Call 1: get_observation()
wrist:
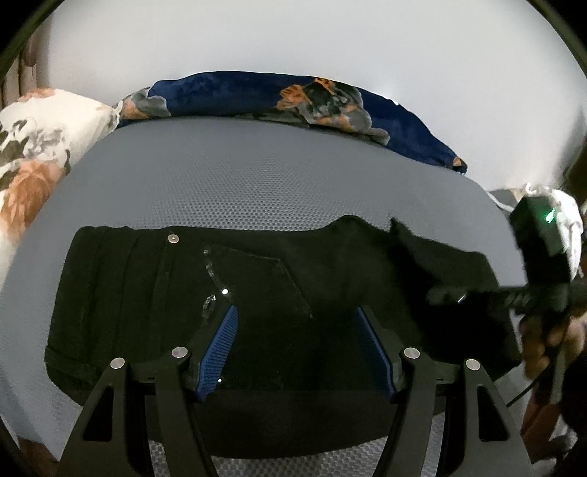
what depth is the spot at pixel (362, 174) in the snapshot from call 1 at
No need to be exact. approx. 15 in
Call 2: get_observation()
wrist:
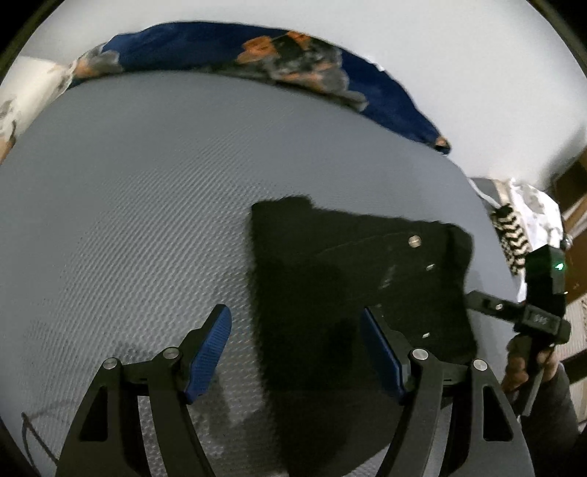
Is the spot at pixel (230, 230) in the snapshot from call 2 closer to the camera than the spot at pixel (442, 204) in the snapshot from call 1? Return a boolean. true
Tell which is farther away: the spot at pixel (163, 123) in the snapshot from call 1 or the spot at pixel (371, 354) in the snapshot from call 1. the spot at pixel (163, 123) in the snapshot from call 1
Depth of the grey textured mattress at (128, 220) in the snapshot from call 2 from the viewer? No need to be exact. approx. 6 in
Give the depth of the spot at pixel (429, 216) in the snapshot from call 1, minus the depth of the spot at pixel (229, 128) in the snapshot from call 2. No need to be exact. 4 in
